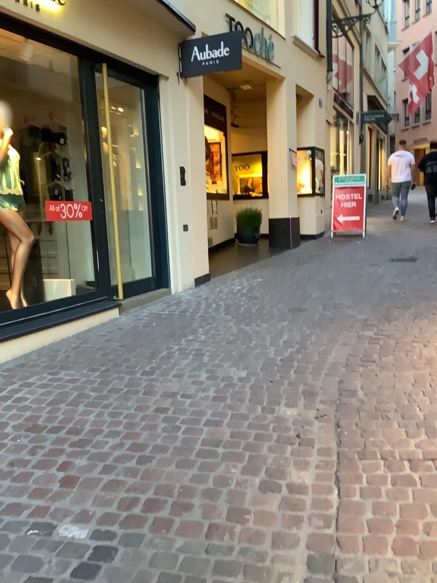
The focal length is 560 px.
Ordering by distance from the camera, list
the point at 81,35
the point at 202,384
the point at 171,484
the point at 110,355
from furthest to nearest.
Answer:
the point at 81,35
the point at 110,355
the point at 202,384
the point at 171,484

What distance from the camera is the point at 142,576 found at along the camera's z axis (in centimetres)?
180

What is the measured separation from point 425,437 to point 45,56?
13.3 ft

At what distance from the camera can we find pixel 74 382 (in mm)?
3488

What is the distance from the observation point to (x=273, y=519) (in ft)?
6.85

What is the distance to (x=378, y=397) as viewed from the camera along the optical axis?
309 centimetres

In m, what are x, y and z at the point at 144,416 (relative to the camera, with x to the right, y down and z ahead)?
(-0.39, 0.66, 2.97)

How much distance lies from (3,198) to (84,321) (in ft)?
4.02

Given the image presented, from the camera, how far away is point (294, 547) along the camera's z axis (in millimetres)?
1925

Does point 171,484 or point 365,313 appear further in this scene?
point 365,313

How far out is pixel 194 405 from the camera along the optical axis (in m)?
3.10

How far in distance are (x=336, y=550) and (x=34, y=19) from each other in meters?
4.04

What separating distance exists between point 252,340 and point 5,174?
250 cm

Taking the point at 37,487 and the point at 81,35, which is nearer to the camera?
the point at 37,487

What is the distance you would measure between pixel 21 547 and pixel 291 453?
119 cm

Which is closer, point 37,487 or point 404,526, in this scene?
point 404,526

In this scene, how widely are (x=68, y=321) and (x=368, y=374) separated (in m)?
2.46

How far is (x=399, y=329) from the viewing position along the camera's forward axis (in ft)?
14.1

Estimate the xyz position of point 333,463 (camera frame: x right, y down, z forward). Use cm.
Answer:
(51, 76, 245)

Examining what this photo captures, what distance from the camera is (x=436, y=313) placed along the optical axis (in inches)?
181

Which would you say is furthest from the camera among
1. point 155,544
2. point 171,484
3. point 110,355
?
point 110,355

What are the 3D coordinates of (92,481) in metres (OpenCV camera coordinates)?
(-0.53, 0.80, 2.36)

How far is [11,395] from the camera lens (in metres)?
3.31
